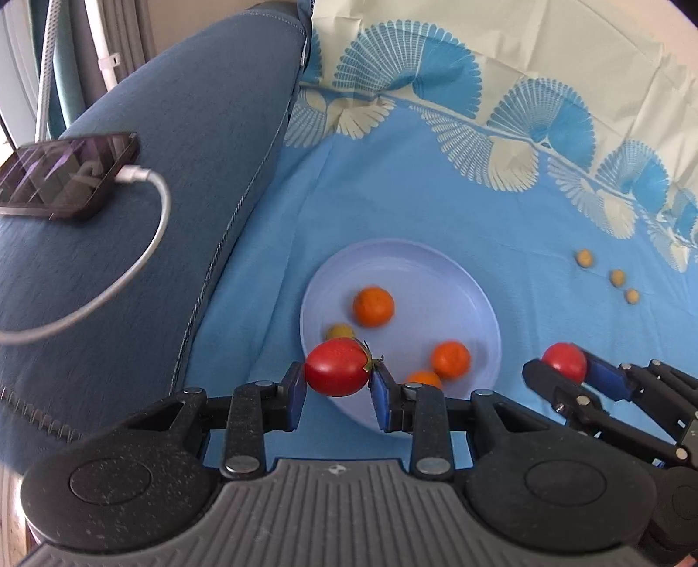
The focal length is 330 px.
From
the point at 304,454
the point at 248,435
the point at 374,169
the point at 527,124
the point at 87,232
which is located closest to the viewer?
the point at 248,435

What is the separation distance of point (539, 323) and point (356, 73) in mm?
461

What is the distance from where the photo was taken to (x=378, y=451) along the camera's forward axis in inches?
9.79

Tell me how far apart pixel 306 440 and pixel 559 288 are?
0.37 m

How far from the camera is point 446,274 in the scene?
1.091ft

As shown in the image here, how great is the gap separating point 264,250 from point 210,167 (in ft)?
0.34

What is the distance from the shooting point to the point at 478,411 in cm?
8.3

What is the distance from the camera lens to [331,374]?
5.19 inches

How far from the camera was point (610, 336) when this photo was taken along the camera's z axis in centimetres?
34.1

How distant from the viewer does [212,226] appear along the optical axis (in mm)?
268

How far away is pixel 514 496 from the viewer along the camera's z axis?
46 mm

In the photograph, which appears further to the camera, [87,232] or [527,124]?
[527,124]

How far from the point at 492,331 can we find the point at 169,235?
0.30m

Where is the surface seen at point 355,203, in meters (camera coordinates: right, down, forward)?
(0.018, -0.106, 0.382)

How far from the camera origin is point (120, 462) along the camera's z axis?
0.05 meters

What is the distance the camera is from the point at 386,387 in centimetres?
10.8

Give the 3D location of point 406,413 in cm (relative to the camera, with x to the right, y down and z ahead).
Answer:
(2.1, 3.9, 9.6)

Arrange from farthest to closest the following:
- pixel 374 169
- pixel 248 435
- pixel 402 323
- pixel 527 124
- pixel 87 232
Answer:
pixel 527 124, pixel 374 169, pixel 402 323, pixel 87 232, pixel 248 435

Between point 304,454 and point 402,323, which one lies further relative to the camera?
point 402,323

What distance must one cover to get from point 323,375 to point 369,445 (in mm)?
153

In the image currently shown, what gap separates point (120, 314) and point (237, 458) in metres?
0.15

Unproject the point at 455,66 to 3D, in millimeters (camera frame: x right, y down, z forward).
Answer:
(195, -381, 427)

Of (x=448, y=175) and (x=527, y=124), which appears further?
(x=527, y=124)
